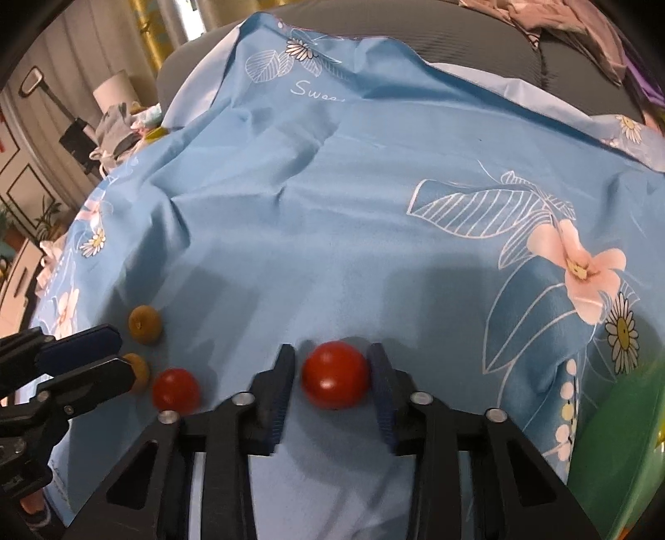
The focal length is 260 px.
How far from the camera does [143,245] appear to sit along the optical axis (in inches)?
6.18

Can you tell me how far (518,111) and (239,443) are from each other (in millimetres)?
471

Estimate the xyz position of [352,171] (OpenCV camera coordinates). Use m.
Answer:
(0.015, -0.079, 0.167)

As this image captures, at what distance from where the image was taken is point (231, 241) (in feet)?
0.581

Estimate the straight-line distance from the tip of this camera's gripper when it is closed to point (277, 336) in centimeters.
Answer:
3.3

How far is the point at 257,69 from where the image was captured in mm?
286

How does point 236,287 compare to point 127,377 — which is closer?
point 127,377

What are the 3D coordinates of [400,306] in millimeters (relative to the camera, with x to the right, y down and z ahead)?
(38, 12, 135)

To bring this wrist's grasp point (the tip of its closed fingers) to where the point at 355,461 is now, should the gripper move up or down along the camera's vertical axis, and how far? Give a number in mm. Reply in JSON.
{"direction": "down", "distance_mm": 46}

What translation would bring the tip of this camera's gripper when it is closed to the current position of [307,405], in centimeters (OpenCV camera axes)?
(-1.3, 2.3, -1.2)

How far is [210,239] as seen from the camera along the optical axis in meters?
0.183

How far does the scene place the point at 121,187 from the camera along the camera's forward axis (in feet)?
0.819

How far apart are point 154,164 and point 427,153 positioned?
343 mm

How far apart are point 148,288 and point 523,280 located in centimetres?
25.0

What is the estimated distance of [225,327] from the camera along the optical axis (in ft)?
0.479

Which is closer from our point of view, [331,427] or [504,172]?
[331,427]

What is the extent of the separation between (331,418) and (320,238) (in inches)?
4.17

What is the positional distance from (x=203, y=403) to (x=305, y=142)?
0.722 ft

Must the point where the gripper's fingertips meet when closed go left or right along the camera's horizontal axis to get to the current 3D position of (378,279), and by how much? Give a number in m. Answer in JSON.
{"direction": "right", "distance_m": 0.026}

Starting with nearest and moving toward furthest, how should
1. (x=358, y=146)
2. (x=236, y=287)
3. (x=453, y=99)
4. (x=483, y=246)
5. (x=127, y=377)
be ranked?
1. (x=127, y=377)
2. (x=483, y=246)
3. (x=236, y=287)
4. (x=358, y=146)
5. (x=453, y=99)

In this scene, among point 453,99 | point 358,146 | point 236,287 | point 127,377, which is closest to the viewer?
point 127,377

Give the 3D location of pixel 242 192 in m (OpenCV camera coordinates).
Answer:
(-0.063, -0.066, 0.166)

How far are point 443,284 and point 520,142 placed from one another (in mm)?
240

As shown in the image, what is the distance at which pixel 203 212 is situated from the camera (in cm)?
17.9

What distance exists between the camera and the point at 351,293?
14.4cm

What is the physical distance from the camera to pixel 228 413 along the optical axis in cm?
6.8

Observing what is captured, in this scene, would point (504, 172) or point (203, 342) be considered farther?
point (504, 172)
